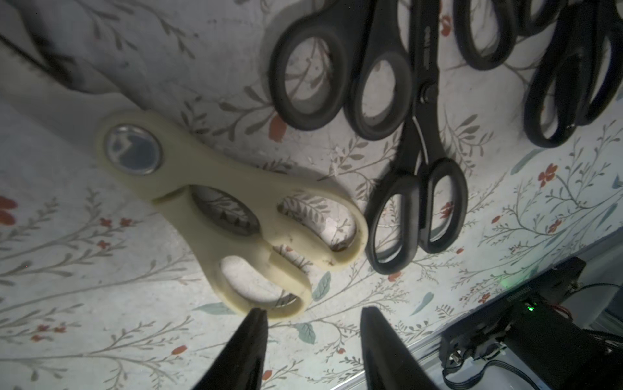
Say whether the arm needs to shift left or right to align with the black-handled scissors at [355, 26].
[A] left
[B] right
B
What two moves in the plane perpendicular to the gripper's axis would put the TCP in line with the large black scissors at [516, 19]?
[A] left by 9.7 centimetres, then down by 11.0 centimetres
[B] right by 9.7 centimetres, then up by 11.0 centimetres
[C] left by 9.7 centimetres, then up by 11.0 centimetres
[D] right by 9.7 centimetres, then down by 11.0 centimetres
B
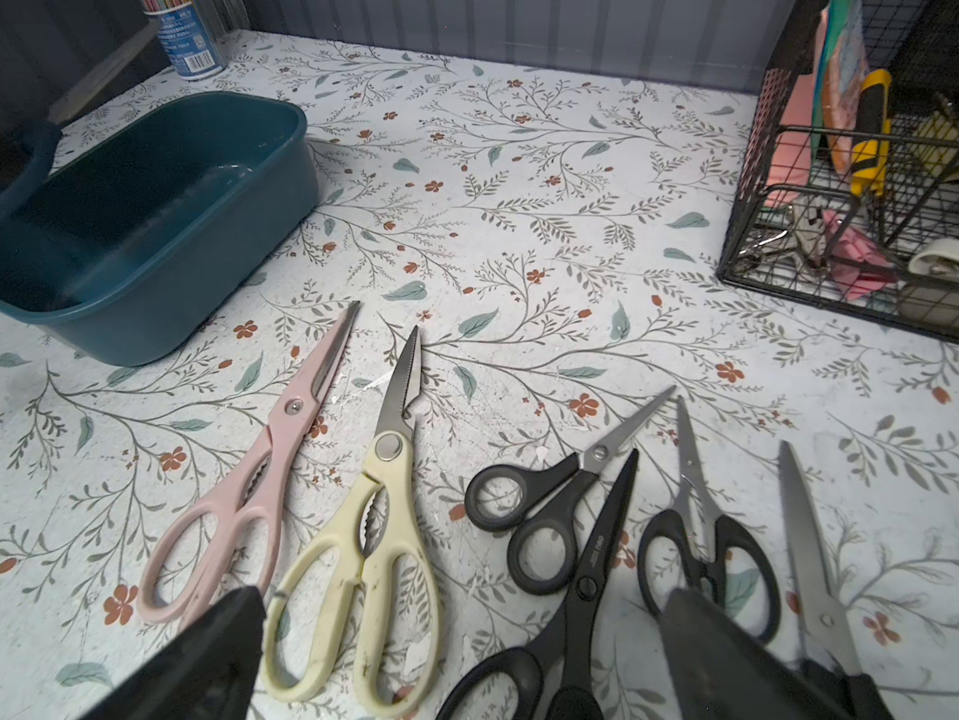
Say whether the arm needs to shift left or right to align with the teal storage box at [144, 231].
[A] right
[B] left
B
